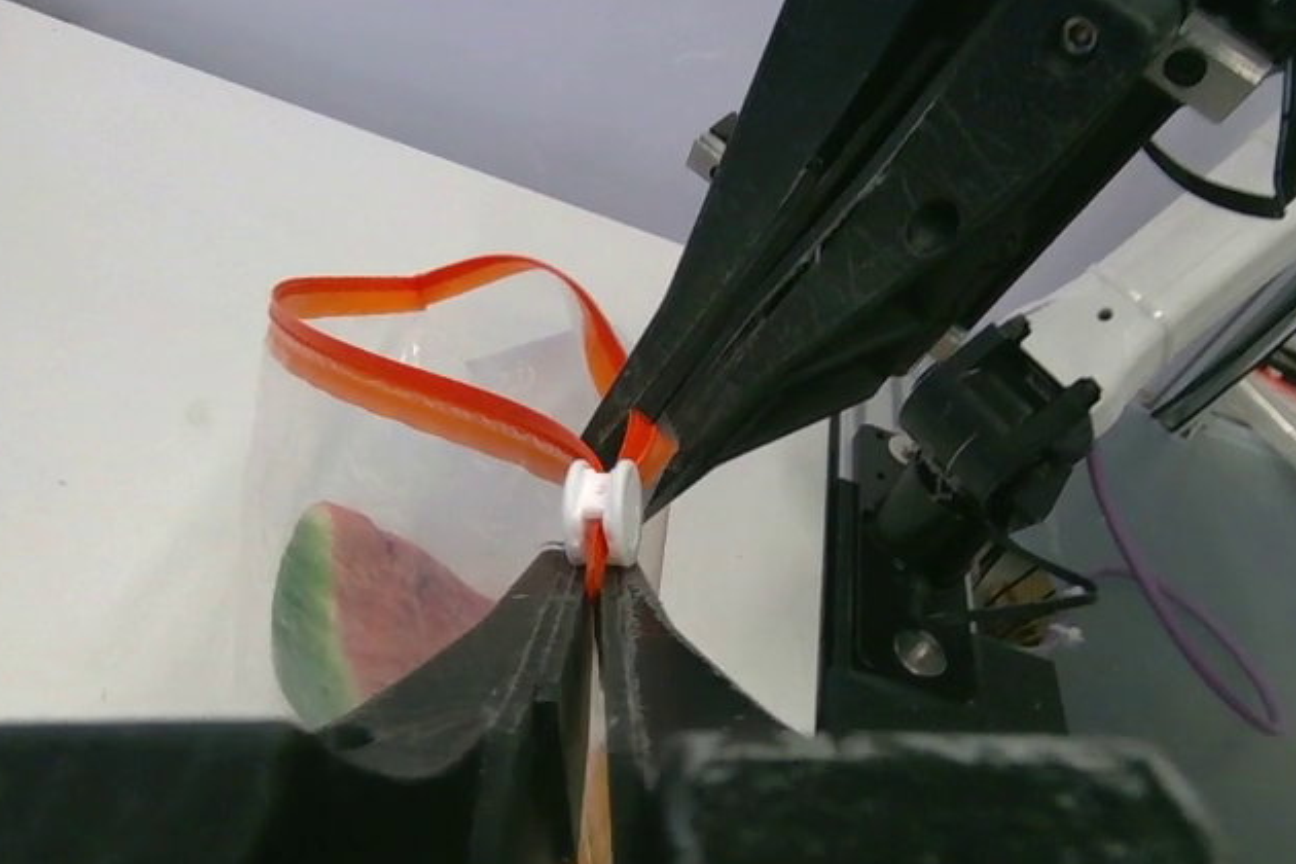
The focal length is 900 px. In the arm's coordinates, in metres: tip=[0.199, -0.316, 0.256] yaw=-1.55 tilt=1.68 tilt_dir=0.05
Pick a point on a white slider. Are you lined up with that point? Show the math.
White slider: at (601, 511)
Where the gripper would land if lowered straight down: (594, 565)
Gap right in the picture ≈ -0.003 m
Gap up in the picture ≈ -0.003 m
Picture right, in the arm's axes = (cos(yaw), sin(yaw)) = (cos(-1.55), sin(-1.55)) = (0.021, -1.000)
Picture up, in the arm's axes = (-sin(yaw), cos(yaw)) = (1.000, 0.021)
Move = gap right × picture right + gap up × picture up = -0.003 × (0.021, -1.000) + (-0.003) × (1.000, 0.021) = (-0.003, 0.003) m
Target = tip + move = (0.199, -0.316) + (-0.003, 0.003) = (0.196, -0.313) m
Length of the move = √((-0.003)² + 0.003²) = 0.004 m
Lined up (within 0.02 m)? 0.004 < 0.02, so yes
